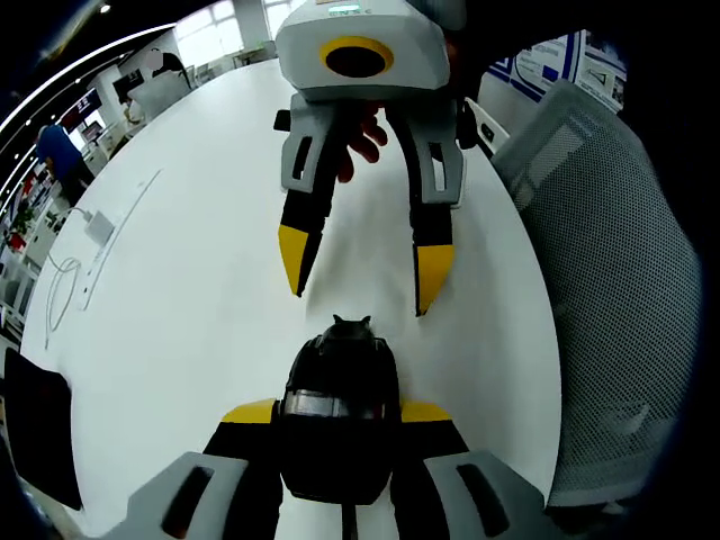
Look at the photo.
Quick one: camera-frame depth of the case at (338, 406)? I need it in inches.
Roughly 2.9 inches.
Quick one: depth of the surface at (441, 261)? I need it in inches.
Roughly 5.2 inches.
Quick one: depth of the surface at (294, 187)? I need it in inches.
Roughly 5.1 inches.
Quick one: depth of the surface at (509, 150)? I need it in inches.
Roughly 9.5 inches.
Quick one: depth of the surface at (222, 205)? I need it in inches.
Roughly 9.7 inches.
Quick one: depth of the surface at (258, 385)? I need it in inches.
Roughly 6.1 inches.
